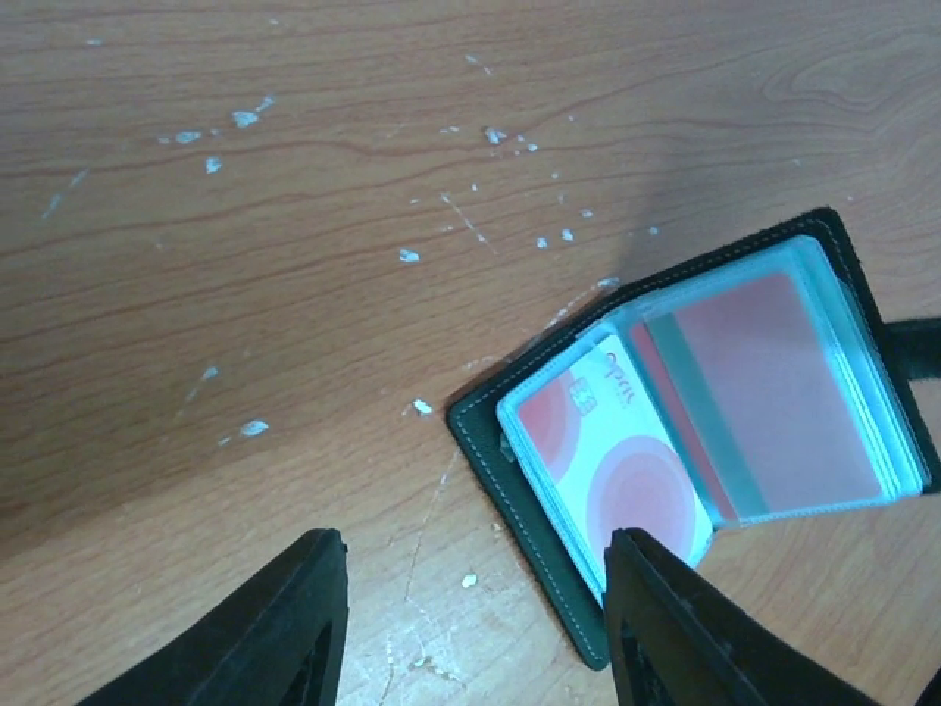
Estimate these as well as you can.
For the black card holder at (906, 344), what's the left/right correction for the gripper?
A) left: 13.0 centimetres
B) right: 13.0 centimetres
B
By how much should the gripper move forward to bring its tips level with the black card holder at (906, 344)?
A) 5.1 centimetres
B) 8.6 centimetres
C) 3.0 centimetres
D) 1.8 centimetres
B
